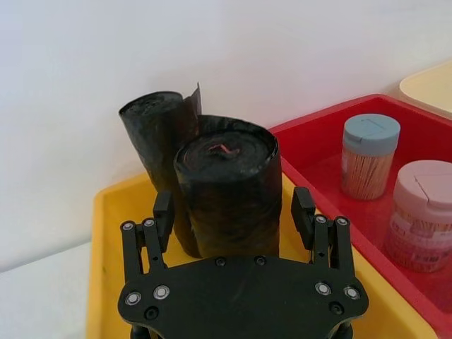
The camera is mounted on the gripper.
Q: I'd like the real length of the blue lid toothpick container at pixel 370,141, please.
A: 3.6 in
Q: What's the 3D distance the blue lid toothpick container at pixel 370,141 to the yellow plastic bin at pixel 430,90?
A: 8.0 in
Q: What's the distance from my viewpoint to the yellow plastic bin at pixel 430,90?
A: 14.7 in
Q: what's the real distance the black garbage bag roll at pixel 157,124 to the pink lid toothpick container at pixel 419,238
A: 8.3 in
